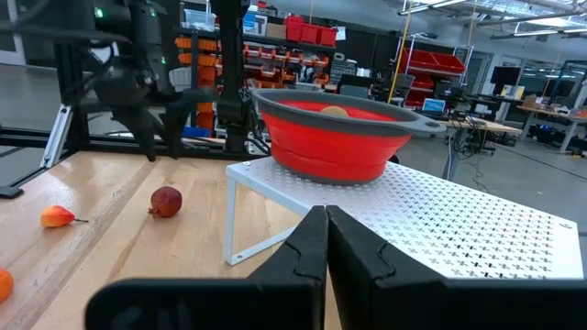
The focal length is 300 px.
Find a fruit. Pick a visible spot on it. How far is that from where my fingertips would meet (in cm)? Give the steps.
Where the fingertips would meet: at (323, 216), depth ≈ 10.9 cm
Fruit: at (166, 197), depth ≈ 46.0 cm
Ahead = object depth − fingertip depth = 46.0 − 10.9 = 35.1 cm
Right of the fingertips ≈ -21.1 cm
Down from the fingertips ≈ 3.0 cm
Total distance = √(ahead² + right² + down²) = √(35.1² + (-21.1)² + 3.0²) = 41.1 cm
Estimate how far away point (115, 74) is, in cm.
34.4
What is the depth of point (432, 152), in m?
4.451
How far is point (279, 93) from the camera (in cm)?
40.7
